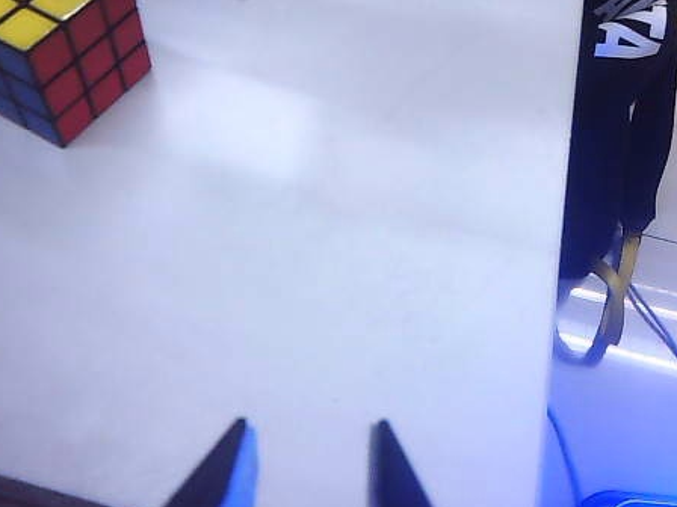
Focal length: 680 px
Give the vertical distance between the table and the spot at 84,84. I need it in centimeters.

approximately 2.4cm

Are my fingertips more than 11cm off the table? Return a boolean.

true

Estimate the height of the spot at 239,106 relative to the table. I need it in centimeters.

approximately 0.0cm

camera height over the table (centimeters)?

approximately 24.7cm

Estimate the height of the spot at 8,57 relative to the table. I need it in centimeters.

approximately 4.8cm

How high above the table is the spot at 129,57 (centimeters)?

approximately 1.8cm

